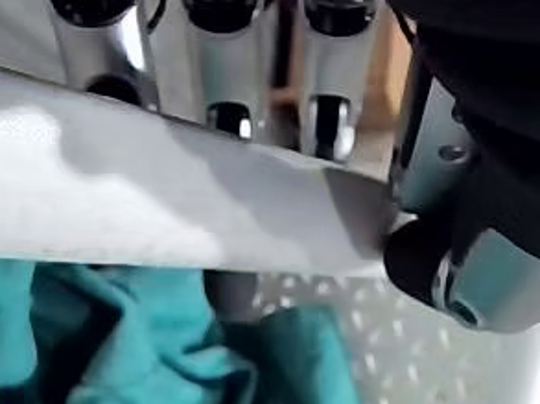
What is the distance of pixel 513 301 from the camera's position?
0.09m

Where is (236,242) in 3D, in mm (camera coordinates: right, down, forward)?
(-6, 7, 99)

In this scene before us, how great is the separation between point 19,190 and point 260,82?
0.274 feet

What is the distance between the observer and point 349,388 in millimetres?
163

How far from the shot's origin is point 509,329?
104 millimetres

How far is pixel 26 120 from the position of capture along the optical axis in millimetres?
71

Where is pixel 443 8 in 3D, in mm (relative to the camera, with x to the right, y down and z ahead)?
(17, -19, 58)

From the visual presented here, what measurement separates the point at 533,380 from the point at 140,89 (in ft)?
0.43

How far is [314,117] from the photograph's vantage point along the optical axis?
132 mm

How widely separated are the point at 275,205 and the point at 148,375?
0.205 ft

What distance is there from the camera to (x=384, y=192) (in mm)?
124

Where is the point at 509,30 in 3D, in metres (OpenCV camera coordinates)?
(0.022, -0.016, 0.054)

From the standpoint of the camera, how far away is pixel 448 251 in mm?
104

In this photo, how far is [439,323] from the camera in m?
0.16

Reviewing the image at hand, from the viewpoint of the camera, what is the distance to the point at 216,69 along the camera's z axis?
13.4 centimetres
